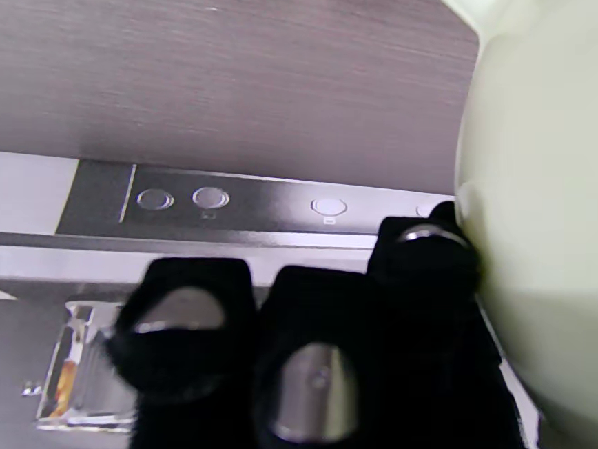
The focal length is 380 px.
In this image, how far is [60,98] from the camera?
0.720 feet

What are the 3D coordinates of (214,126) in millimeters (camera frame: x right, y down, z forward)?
(-50, -60, 240)

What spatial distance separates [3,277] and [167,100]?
176mm

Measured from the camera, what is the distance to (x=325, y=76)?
6.96 inches

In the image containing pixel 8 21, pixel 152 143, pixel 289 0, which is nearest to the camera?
pixel 289 0

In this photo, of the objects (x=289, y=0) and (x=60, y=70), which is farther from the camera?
(x=60, y=70)

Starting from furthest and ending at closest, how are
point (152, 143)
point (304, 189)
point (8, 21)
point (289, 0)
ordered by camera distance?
1. point (304, 189)
2. point (152, 143)
3. point (8, 21)
4. point (289, 0)

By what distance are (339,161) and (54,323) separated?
0.227m

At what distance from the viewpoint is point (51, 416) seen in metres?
0.260

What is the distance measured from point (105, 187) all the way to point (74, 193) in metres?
0.020

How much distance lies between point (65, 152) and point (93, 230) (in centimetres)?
6.2

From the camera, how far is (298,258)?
1.034 feet

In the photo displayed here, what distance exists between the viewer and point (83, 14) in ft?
0.500

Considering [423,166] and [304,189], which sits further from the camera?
[304,189]

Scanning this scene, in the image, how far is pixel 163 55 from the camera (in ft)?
0.567

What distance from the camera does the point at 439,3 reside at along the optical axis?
126 mm

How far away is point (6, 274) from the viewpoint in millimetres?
280

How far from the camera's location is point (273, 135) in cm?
24.7

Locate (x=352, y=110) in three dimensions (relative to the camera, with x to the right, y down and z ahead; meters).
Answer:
(0.030, -0.063, 0.205)

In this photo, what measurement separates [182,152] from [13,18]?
0.133m

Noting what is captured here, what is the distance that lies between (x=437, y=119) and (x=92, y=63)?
174mm

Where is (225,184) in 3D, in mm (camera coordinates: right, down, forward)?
(-61, -34, 333)
